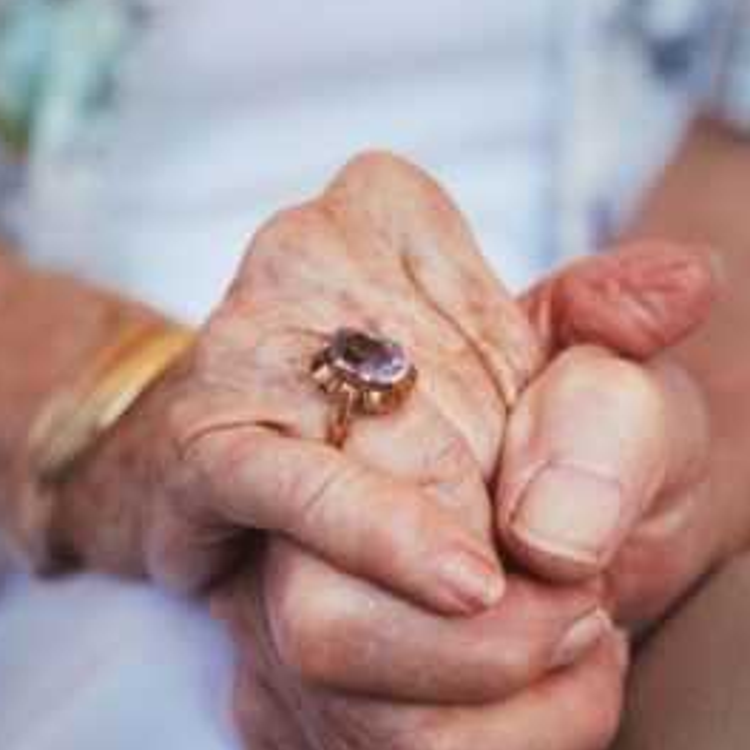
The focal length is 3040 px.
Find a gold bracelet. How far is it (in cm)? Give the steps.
Pixel: (86, 424)
Endpoints: (18, 529), (154, 322)
Span in pixels = √((154 - 18)² + (529 - 322)²) = 248 px
True span ≈ 6.3 cm
Depth = focal length × true span / span in pixels = 3040 × 6.3 / 248 = 77.2 cm
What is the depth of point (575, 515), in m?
0.67
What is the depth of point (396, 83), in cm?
85.4
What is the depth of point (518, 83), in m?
0.88
